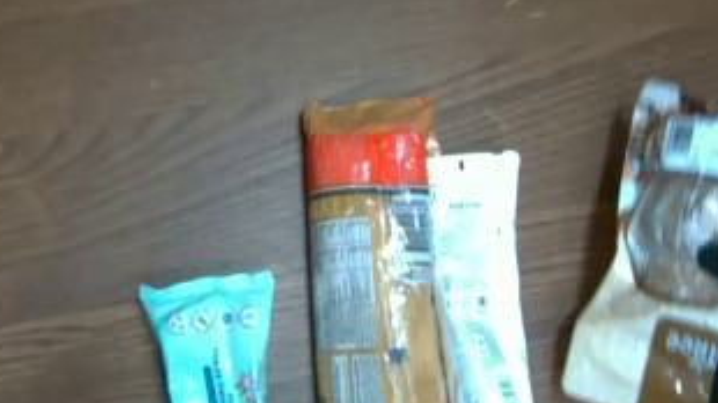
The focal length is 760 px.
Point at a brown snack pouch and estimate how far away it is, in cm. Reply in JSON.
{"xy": [369, 140], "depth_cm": 50.6}
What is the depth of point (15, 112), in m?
0.522
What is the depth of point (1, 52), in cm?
53.6
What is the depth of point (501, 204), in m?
0.511
